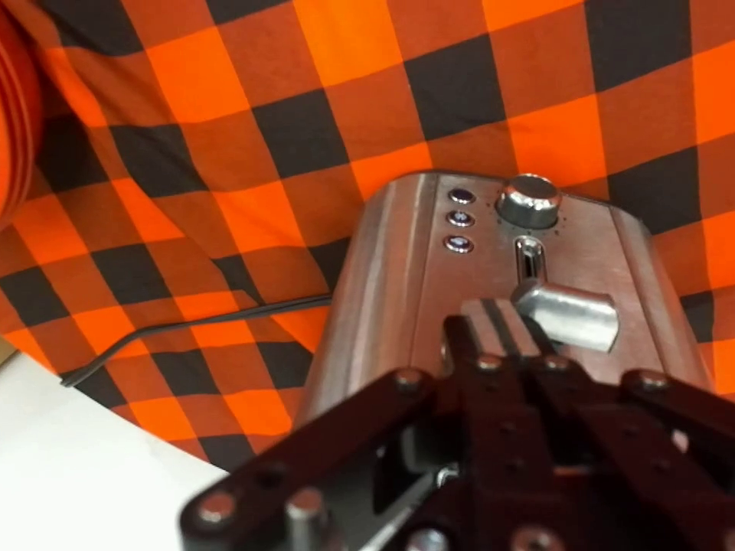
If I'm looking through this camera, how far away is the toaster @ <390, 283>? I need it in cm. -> 20.5 cm.
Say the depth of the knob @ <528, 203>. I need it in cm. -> 23.3 cm.
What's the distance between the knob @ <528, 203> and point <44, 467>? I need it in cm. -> 74.3 cm.
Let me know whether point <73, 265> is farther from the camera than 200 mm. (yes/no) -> Yes.
